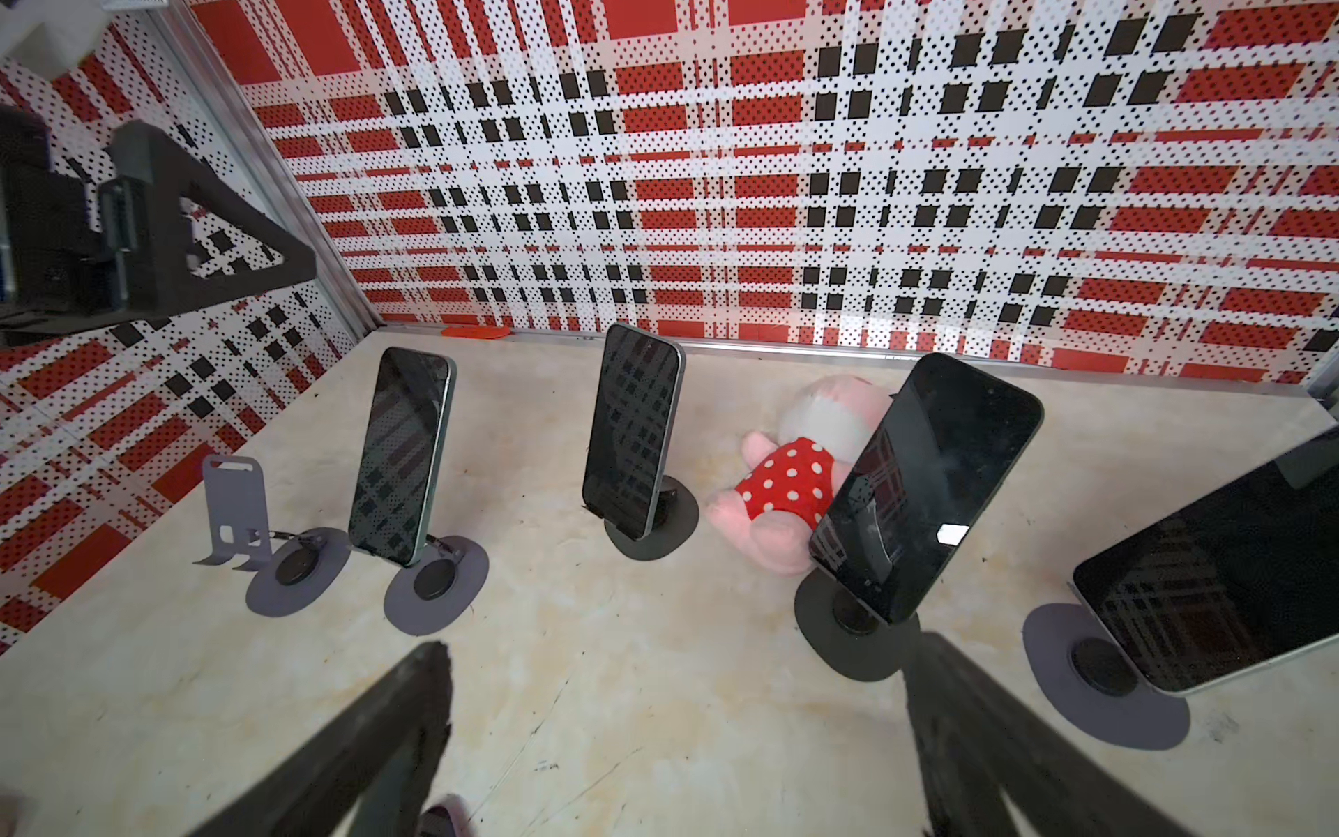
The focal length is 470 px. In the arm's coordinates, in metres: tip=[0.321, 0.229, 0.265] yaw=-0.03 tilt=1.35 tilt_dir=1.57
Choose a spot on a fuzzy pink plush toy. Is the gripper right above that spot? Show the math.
Fuzzy pink plush toy: pixel (787, 478)
Spot straight below the gripper: below the picture
Offset right in the picture ≈ 0.066 m
Offset up in the picture ≈ 0.203 m
Picture right, in the arm's axes = (cos(yaw), sin(yaw)) = (cos(-0.03), sin(-0.03)) = (1.000, -0.030)
Picture up, in the arm's axes = (-sin(yaw), cos(yaw)) = (0.030, 1.000)
Move = offset right × picture right + offset up × picture up = 0.066 × (1.000, -0.030) + 0.203 × (0.030, 1.000) = (0.072, 0.201) m
New position = tip + move = (0.321, 0.229) + (0.072, 0.201) = (0.393, 0.430) m
Length of the move = √(0.072² + 0.201²) = 0.214 m
Lined up (within 0.02 m)? 0.214 ≥ 0.02, so no
